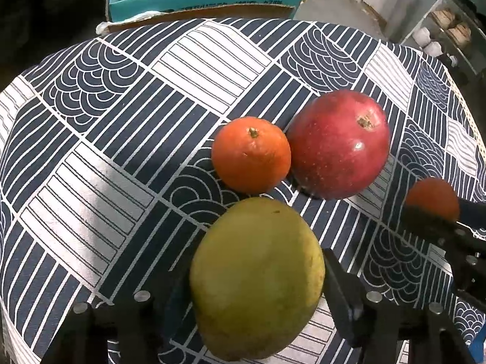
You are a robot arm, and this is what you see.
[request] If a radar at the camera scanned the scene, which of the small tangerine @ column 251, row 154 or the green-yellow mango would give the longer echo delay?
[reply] the small tangerine
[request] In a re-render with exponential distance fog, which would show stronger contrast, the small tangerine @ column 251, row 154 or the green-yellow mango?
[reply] the green-yellow mango
